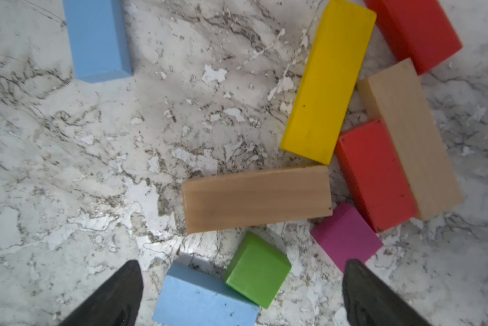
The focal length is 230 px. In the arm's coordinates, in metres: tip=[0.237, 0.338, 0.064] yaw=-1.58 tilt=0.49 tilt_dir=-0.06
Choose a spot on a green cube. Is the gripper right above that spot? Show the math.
Green cube: at (257, 269)
Going straight down, the gripper lands at: (235, 228)
Gap right in the picture ≈ 0.014 m
Gap up in the picture ≈ -0.018 m
Picture right, in the arm's axes = (cos(yaw), sin(yaw)) = (cos(-1.58), sin(-1.58)) = (-0.009, -1.000)
Picture up, in the arm's axes = (-sin(yaw), cos(yaw)) = (1.000, -0.009)
Move = gap right × picture right + gap up × picture up = 0.014 × (-0.009, -1.000) + (-0.018) × (1.000, -0.009) = (-0.018, -0.014) m
New position = tip + move = (0.237, 0.338) + (-0.018, -0.014) = (0.219, 0.324) m
Length of the move = √((-0.018)² + (-0.014)²) = 0.023 m
Lined up (within 0.02 m)? 0.023 ≥ 0.02, so no
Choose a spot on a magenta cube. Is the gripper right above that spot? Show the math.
Magenta cube: at (345, 236)
Going straight down, the gripper lands at: (235, 228)
Gap right in the picture ≈ 0.067 m
Gap up in the picture ≈ 0.001 m
Picture right, in the arm's axes = (cos(yaw), sin(yaw)) = (cos(-1.58), sin(-1.58)) = (-0.009, -1.000)
Picture up, in the arm's axes = (-sin(yaw), cos(yaw)) = (1.000, -0.009)
Move = gap right × picture right + gap up × picture up = 0.067 × (-0.009, -1.000) + 0.001 × (1.000, -0.009) = (0.000, -0.067) m
New position = tip + move = (0.237, 0.338) + (0.000, -0.067) = (0.237, 0.271) m
Length of the move = √(0.000² + (-0.067)²) = 0.067 m
Lined up (within 0.02 m)? 0.067 ≥ 0.02, so no
